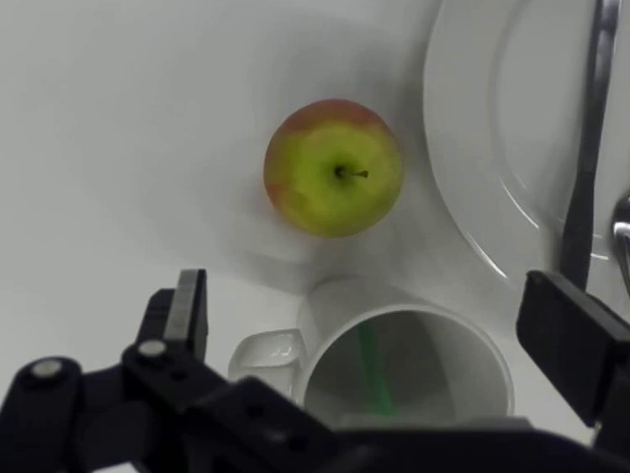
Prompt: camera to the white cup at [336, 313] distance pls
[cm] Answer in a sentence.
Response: The white cup at [336, 313] appears at a camera distance of 27.6 centimetres.

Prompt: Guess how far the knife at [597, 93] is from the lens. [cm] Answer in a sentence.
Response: Along the camera's viewing axis, the knife at [597, 93] is 34.6 centimetres out.

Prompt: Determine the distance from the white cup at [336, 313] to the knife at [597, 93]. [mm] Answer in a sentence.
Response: A string stretched from the white cup at [336, 313] to the knife at [597, 93] would measure 193 millimetres.

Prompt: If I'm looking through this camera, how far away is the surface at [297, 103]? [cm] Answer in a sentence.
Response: The surface at [297, 103] sits 33.3 centimetres from the camera.

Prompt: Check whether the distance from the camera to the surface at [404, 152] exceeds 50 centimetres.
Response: No.

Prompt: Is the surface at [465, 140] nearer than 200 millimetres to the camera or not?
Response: No.

